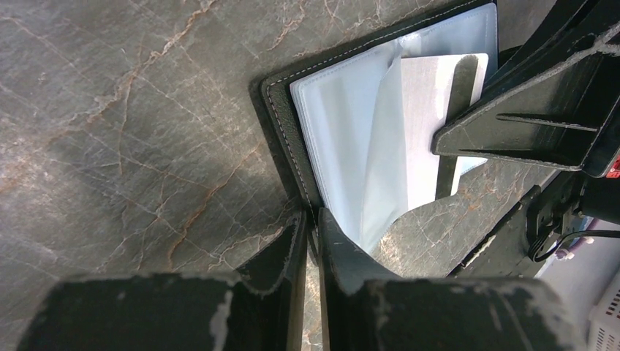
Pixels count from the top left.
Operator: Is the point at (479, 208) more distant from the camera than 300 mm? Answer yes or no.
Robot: No.
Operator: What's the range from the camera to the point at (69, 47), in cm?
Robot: About 9.1 cm.
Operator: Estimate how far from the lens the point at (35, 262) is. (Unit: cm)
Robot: About 9.9 cm.
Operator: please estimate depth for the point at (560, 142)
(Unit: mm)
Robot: About 179 mm.
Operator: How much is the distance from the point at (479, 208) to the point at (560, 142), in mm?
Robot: About 84 mm.
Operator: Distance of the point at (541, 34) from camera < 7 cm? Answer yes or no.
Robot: No.
